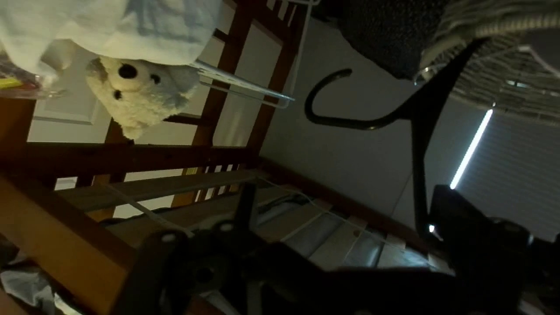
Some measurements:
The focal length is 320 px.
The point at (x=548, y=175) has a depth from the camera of 110 cm.
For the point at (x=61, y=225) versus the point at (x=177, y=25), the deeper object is the point at (x=61, y=225).
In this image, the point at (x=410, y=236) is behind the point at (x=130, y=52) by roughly 100 cm.
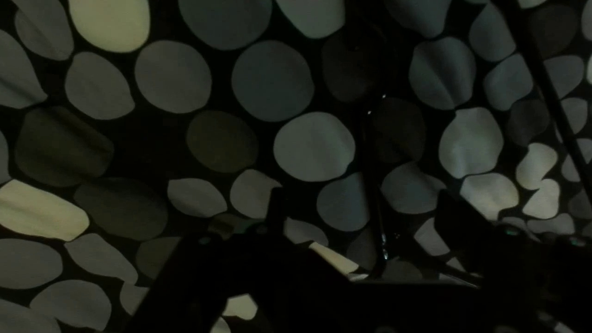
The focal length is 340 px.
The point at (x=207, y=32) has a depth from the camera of 18 cm.
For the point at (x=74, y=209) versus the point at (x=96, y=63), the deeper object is the point at (x=74, y=209).
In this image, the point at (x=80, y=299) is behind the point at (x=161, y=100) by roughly 8 cm.
